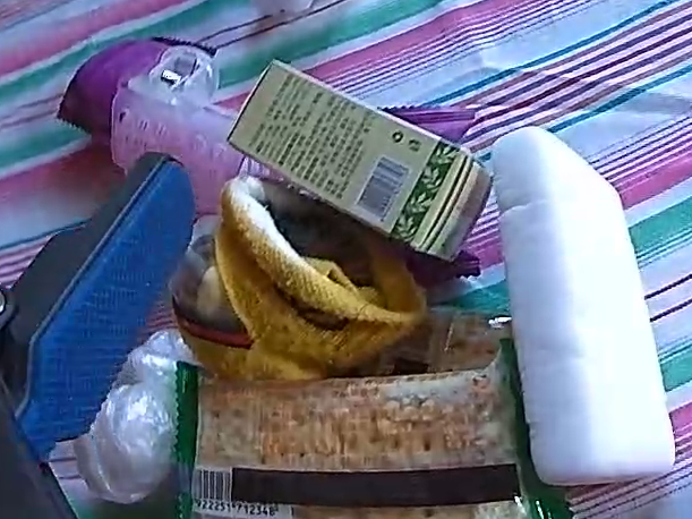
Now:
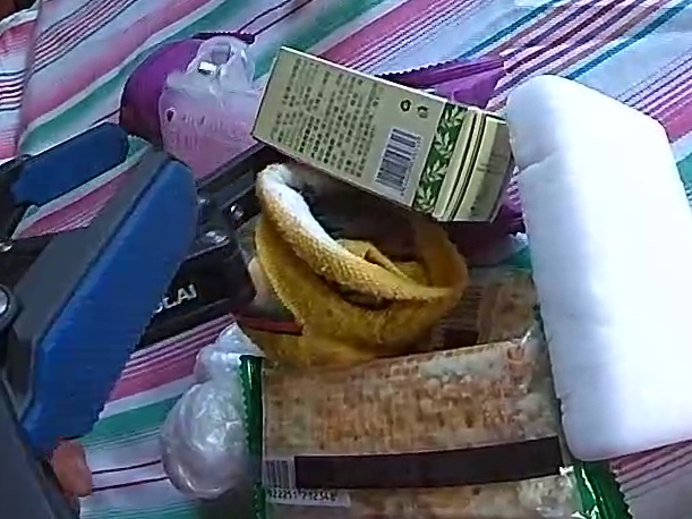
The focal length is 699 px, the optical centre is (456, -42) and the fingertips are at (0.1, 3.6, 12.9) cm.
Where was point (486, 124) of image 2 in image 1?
[471, 165]
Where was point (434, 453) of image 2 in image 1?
[388, 474]
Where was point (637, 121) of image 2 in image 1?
[602, 184]
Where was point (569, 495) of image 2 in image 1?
out of view
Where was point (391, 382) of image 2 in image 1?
[347, 401]
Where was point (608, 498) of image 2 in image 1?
out of view
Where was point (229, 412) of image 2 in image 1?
[162, 417]
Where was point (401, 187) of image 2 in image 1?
[382, 214]
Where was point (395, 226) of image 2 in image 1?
[356, 252]
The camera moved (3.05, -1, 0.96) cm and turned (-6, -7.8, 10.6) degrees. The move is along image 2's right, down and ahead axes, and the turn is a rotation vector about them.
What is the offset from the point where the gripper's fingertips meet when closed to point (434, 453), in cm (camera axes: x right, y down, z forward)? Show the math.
In image 1: (388, 474)
Lens distortion: significant, but it mostly cancels in the depth
Without the rotation = (388, 474) rotated by (6, 7.8, -10.6) degrees = (568, 366)
Parallax in x = 568 - 434 = 134 px
Pixels from centre = 568 - 456 = 112 px
Depth = (focal length * move right - pixels from centre * move ahead) / parallax = (699 * 3.05 - 112 * 0.96) / 134 = (2131.95 - 107.52) / 134 = 2024.43 / 134 = 15.1 cm
Right of the camera ≈ -0.6 cm
Down from the camera ≈ 13.1 cm
From the fingertips = (right, down, depth) - fingertips = (-0.6, 13.1, 15.1) - (0.1, 3.6, 12.9) = (-0.7, 9.5, 2.2) cm
Between the fingers? no
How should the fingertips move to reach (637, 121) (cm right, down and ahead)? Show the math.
In image 1: (602, 184)
Lens distortion: significant, but it mostly cancels in the depth
Without the rotation = (602, 184) rotated by (6, 7.8, -10.6) degrees = (733, 74)
Parallax in x = 733 - 637 = 96 px
Pixels from centre = 733 - 456 = 277 px
Depth = (focal length * move right - pixels from centre * move ahead) / parallax = (699 * 3.05 - 277 * 0.96) / 96 = (2131.95 - 265.92) / 96 = 1866.03 / 96 = 19.4 cm
Right of the camera ≈ 5.2 cm
Down from the camera ≈ 4.7 cm
From the fingertips = (right, down, depth) - fingertips = (5.2, 4.7, 19.4) - (0.1, 3.6, 12.9) = (5.1, 1.1, 6.5) cm
Between the fingers? no
